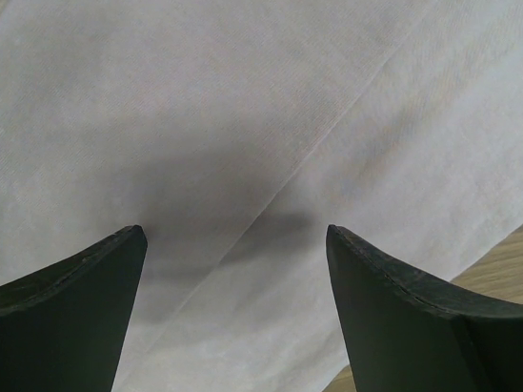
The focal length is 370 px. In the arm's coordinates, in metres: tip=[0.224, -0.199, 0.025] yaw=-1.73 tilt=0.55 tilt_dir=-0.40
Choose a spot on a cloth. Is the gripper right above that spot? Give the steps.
Cloth: pixel (232, 106)
Where the gripper would land: (232, 221)
Gap right in the picture ≈ 0.001 m
Gap up in the picture ≈ 0.049 m
Picture right, in the arm's axes = (cos(yaw), sin(yaw)) = (cos(-1.73), sin(-1.73)) = (-0.159, -0.987)
Picture up, in the arm's axes = (-sin(yaw), cos(yaw)) = (0.987, -0.159)
Move = gap right * picture right + gap up * picture up = 0.001 * (-0.159, -0.987) + 0.049 * (0.987, -0.159) = (0.048, -0.009) m
Goal = tip + move = (0.224, -0.199) + (0.048, -0.009) = (0.272, -0.208) m
Distance to move = sqrt(0.048^2 + (-0.009)^2) = 0.049 m
Lined up (within 0.02 m)? 0.049 >= 0.02, so no
